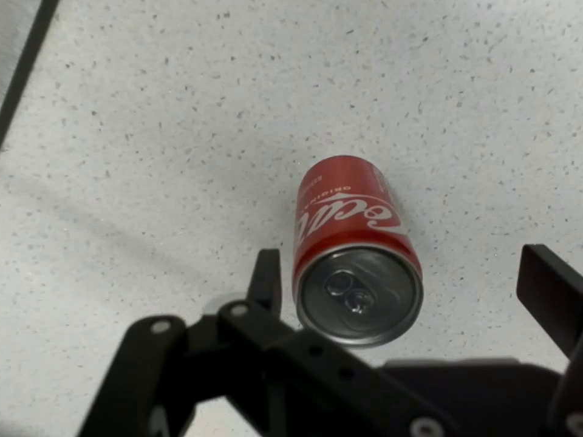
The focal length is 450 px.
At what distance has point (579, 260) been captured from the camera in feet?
0.951

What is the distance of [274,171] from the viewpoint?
26.8 centimetres

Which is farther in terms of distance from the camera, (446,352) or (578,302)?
(446,352)

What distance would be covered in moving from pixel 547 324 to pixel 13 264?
1.010ft

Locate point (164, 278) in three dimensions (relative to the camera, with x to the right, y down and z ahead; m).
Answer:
(-0.084, 0.040, 0.301)

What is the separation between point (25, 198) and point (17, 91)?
67mm

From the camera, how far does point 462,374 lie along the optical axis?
0.093m

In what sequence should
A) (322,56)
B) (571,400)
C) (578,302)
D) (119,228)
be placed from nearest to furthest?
(571,400) → (578,302) → (322,56) → (119,228)

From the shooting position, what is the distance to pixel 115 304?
0.312 metres

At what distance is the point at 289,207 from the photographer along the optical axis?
0.911 ft

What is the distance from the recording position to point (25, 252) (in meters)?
0.295

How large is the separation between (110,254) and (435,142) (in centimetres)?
21.6

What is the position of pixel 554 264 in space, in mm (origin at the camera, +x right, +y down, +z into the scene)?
(83, 14, 136)

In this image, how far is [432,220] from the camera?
281 mm

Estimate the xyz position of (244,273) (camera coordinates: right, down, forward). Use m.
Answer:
(-0.031, 0.037, 0.298)

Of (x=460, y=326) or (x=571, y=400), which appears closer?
(x=571, y=400)

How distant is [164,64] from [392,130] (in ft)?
0.431

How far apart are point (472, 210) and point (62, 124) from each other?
24.8 cm

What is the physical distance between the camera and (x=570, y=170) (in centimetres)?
26.5

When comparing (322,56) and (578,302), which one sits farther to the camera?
(322,56)

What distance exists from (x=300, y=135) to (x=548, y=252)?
0.497 feet

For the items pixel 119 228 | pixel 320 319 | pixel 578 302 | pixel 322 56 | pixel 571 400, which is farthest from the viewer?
pixel 119 228

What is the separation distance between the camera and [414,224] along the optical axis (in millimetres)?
283
